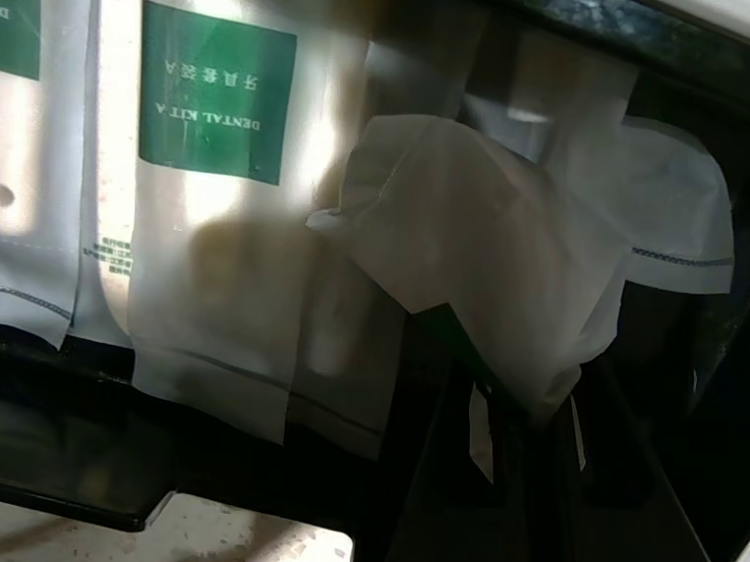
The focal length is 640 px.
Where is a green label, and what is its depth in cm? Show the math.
Position in the image: (217, 64)
Edges: (201, 170), (220, 19)
Span in the image = sqrt((220 - 201)^2 + (170 - 19)^2) = 152 px
Real span ≈ 2.7 cm
Distance = focal length * real span / span in the image = 640 * 2.7 / 152 = 11.4 cm
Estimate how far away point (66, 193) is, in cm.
13.2
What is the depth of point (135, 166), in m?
0.130
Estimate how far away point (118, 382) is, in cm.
15.6
